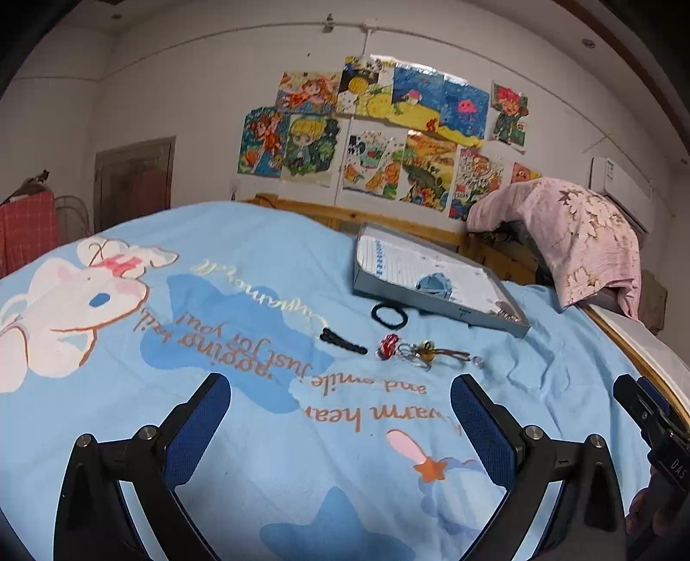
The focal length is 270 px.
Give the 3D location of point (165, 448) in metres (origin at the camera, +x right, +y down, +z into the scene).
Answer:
(-0.050, 0.042, 0.055)

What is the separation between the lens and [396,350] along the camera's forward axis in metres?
0.33

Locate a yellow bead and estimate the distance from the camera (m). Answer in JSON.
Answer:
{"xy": [425, 353], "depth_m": 0.332}

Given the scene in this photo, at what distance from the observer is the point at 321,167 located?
116.3 cm

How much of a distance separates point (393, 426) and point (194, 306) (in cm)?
22.4

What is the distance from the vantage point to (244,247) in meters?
0.37

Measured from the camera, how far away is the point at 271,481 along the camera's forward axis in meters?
0.13

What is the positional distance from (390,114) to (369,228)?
2.804 feet

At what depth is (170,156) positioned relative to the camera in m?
1.16

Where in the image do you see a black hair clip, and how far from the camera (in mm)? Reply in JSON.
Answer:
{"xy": [339, 341], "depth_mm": 307}

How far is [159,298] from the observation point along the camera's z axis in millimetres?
225

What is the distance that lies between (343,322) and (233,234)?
223 mm

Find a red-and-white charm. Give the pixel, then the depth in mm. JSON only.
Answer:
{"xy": [387, 345], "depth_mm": 325}

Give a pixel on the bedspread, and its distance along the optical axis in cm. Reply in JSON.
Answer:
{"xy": [215, 345], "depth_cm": 22.3}

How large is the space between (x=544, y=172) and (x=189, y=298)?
1648 millimetres

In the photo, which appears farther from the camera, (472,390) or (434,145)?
(434,145)

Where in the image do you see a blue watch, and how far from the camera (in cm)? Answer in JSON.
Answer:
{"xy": [433, 284], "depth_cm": 41.8}

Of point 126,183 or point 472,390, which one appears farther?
point 126,183

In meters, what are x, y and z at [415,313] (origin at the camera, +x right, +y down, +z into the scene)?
(0.116, 0.019, 0.406)

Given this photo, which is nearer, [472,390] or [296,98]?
[472,390]

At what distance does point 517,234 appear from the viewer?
79.9 cm

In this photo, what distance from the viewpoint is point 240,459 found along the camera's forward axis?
0.14 meters

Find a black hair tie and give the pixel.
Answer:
(389, 313)
